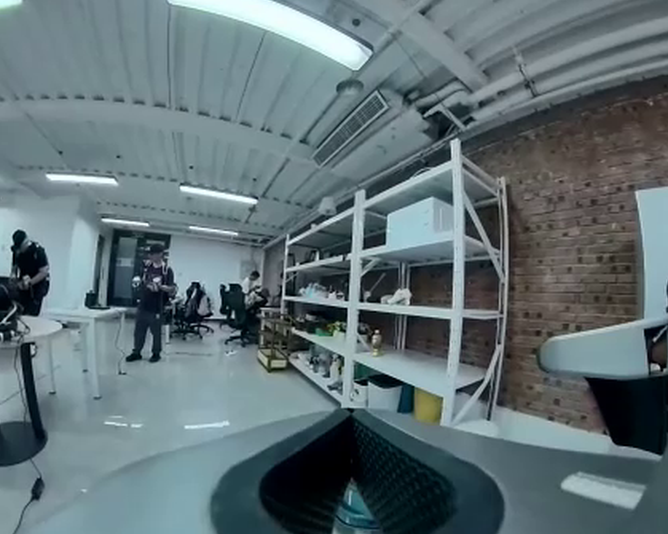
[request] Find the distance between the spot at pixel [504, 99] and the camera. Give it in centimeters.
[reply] 133.2 cm
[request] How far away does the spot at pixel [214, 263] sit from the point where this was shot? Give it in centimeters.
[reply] 562.7 cm
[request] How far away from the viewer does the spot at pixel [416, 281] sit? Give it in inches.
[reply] 85.1 in
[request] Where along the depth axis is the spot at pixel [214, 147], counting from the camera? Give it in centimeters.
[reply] 288.5 cm
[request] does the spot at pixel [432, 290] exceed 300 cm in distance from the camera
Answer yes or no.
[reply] no
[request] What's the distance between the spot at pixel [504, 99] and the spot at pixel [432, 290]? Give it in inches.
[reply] 63.9 in
